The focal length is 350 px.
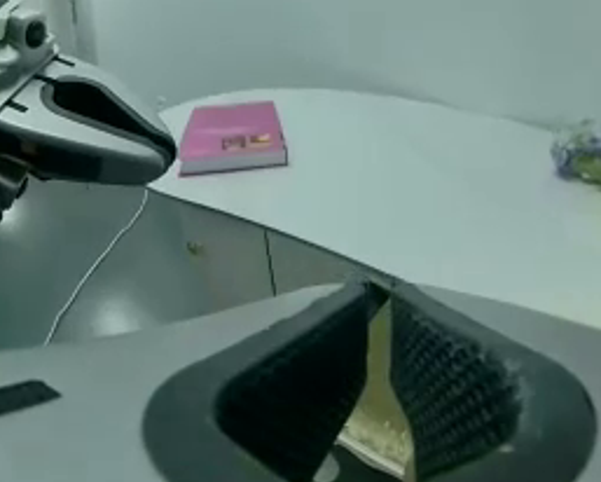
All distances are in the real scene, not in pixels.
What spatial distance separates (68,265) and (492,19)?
1706 millimetres

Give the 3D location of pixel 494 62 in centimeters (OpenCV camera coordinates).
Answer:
(39.2, -34.5, 57.7)

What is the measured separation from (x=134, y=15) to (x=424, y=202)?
1.970m

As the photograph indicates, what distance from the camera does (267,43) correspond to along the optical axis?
1.009 m

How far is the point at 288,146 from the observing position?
1.906 ft

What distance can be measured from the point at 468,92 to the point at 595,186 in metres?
0.366

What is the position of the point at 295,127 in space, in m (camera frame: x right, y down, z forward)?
(-0.014, -0.209, 0.648)

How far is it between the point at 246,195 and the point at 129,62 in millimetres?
1980

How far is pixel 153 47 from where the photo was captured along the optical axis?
1.602 meters

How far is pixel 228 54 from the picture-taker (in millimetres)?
1181

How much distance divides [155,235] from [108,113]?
1455 mm

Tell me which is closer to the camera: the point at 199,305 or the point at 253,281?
the point at 253,281

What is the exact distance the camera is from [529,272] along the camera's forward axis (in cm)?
31.1

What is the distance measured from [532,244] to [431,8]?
568mm

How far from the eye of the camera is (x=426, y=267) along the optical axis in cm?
34.0

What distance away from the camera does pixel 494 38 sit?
548 millimetres

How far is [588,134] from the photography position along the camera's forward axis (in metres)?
0.380

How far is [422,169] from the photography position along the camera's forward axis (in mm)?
493

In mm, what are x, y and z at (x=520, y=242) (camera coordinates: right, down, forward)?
(233, 15, 346)

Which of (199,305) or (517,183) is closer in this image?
(517,183)

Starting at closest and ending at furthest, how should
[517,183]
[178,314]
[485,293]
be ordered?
[485,293] → [517,183] → [178,314]

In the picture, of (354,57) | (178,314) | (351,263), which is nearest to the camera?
(351,263)

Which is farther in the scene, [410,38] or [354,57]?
[354,57]
